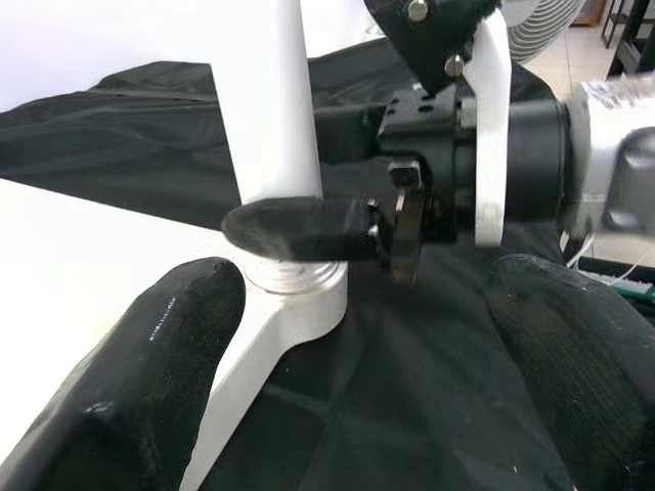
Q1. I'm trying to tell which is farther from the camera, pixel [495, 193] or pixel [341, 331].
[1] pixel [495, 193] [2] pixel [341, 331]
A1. 2

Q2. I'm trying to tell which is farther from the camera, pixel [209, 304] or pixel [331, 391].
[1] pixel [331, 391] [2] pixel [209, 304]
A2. 1

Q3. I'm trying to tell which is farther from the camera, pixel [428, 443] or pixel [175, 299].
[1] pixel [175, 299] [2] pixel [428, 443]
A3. 2

